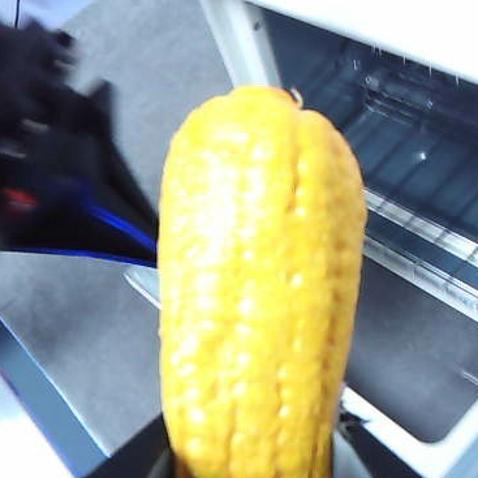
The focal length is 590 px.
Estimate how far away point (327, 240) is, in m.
0.100
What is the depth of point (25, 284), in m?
0.557
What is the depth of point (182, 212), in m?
0.101
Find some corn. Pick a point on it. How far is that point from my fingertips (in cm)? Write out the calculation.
Where the fingertips would meet: pixel (254, 421), depth ≈ 13.4 cm
Corn: pixel (263, 212), depth ≈ 9.7 cm
Forward = object depth - fingertip depth = 9.7 - 13.4 = -3.7 cm
Right of the fingertips ≈ 0.2 cm
Down from the fingertips ≈ -4.2 cm
Total distance = √(forward² + right² + down²) = √((-3.7)² + 0.2² + (-4.2)²) = 5.6 cm
